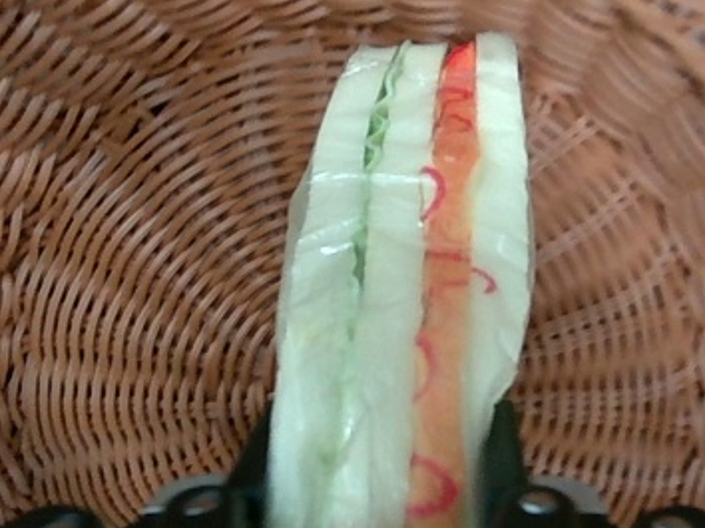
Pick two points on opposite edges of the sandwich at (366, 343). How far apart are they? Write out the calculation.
Actual span: about 4.6 cm
Edges: (278, 338), (520, 354)
Span in the image = sqrt((520 - 278)^2 + (354 - 338)^2) = 243 px
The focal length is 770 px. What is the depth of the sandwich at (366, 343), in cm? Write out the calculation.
Depth = focal length * actual span / span in the image = 770 * 4.6 / 243 = 14.6 cm
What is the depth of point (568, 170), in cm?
23.2
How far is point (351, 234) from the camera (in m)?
0.15
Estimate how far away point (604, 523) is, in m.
0.12
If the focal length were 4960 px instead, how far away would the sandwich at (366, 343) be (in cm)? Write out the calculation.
Depth = focal length * actual span / span in the image = 4960 * 4.6 / 243 = 93.9 cm
